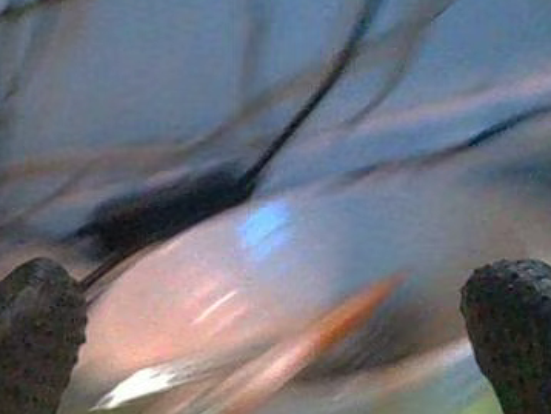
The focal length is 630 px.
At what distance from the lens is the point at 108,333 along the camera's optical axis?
224 millimetres

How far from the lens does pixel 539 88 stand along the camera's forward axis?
475mm

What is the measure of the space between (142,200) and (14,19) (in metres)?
0.171

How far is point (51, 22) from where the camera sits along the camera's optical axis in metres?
0.472

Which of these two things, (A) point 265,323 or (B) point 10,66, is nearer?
(A) point 265,323

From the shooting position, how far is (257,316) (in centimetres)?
25.7

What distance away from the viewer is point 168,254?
270 millimetres

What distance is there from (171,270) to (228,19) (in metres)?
0.254

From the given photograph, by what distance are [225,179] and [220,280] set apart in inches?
9.07

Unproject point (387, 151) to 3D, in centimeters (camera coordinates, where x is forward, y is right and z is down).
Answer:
(48.7, 8.4, -4.1)

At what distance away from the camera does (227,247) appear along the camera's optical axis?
0.276m

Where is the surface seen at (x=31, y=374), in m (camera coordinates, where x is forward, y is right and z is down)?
(0.078, -0.032, 0.022)

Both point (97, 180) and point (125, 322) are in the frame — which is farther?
point (97, 180)

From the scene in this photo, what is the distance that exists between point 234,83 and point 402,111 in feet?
0.423

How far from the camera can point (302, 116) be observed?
47.4 centimetres

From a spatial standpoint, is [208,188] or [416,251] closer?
[416,251]

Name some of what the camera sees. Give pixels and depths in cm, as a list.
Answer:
- bowl (420, 247): 25.3 cm

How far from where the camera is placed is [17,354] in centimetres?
7.4
